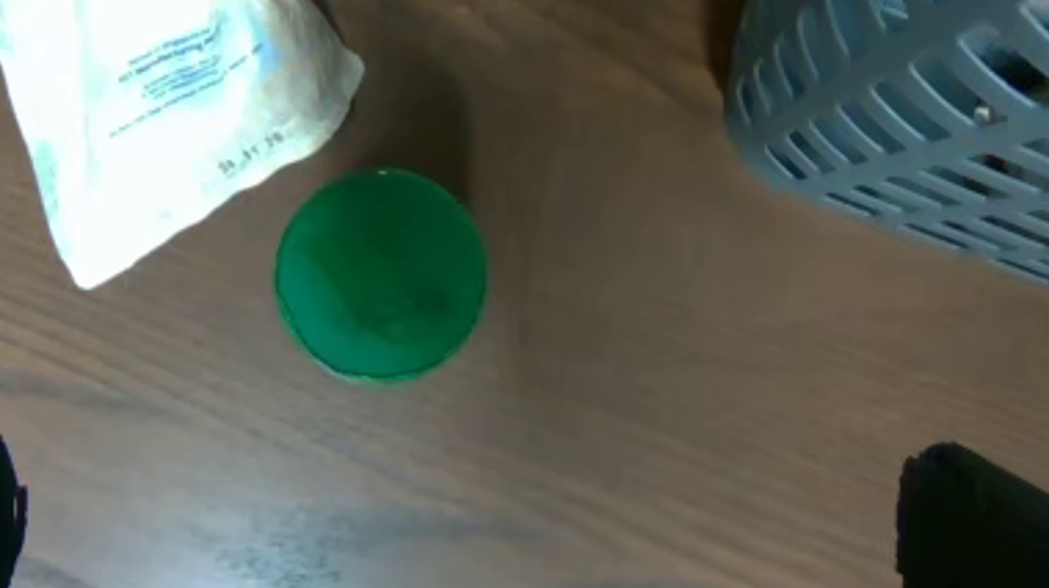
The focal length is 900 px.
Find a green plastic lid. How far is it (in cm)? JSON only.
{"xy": [379, 280], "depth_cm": 27.3}
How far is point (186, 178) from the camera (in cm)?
33.3
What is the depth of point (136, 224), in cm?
33.8
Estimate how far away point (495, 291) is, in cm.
35.8
